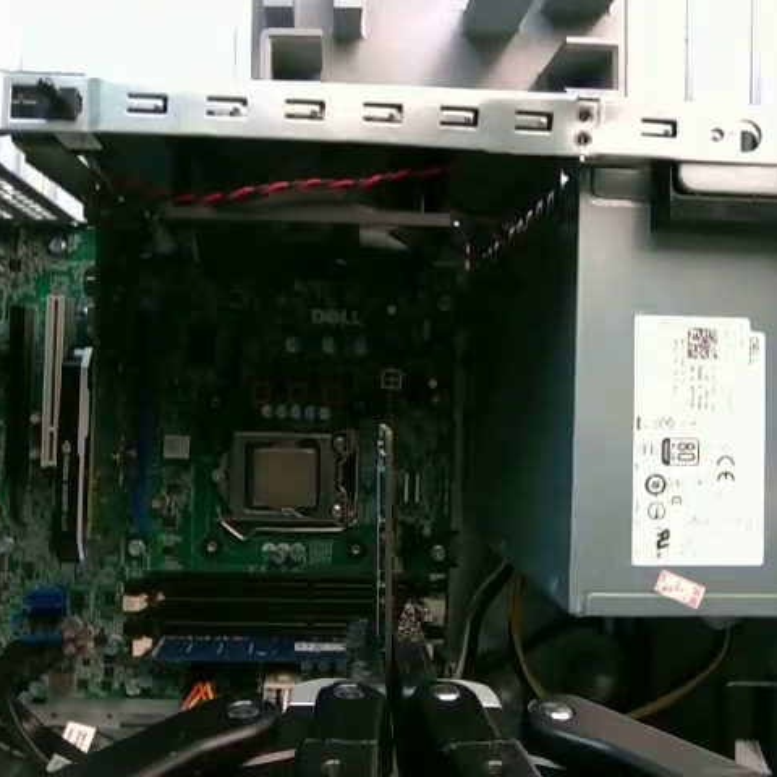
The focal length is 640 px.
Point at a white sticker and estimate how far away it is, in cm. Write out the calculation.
Position in the image: (700, 371)
Edge pixels: (697, 565), (701, 317)
Size in the image = sqrt((701 - 697)^2 + (565 - 317)^2) = 248 px
True size: about 7.8 cm
Distance from the camera = focal length * true size / size in the image = 640 * 7.8 / 248 = 20.1 cm
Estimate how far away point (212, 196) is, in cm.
19.2
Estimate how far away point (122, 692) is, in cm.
33.1
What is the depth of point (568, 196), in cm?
20.6
